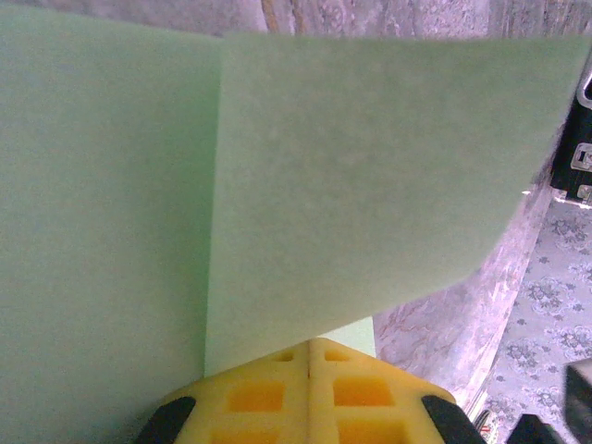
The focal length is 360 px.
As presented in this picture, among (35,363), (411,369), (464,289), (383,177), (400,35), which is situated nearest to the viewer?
(35,363)

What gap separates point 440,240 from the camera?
0.084m

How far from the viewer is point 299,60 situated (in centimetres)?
5.0

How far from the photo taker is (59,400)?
1.95 inches

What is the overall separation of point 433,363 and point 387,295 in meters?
0.178

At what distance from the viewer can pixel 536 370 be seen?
619mm

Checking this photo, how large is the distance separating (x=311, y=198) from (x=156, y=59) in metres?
0.030

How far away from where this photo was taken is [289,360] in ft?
0.254

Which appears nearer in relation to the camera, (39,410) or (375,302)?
(39,410)

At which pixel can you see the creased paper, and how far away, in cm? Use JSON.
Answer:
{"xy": [351, 185], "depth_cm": 6.4}

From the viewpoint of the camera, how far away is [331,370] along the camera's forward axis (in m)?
0.072

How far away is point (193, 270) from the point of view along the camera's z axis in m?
0.061

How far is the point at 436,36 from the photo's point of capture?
0.334ft

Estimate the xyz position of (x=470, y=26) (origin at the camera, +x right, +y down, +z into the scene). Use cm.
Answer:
(5.6, -6.4, 11.8)

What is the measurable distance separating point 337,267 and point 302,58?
0.128 feet

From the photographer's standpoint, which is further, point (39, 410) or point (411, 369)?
point (411, 369)

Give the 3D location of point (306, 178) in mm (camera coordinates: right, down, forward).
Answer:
(1, -7, 59)

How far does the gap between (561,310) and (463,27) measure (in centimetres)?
64.2
